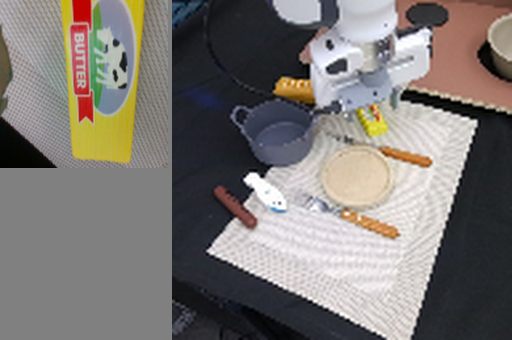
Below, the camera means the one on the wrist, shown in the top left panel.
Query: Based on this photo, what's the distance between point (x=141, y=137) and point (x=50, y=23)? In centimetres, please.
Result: 7.3 centimetres
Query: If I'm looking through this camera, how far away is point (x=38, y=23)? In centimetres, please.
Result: 7.9 centimetres
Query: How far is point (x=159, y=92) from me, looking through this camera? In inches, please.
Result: 3.6 inches
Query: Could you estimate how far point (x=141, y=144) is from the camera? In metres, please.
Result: 0.102 metres
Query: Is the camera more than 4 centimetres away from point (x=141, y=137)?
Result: yes
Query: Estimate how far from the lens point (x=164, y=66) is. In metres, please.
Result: 0.088 metres
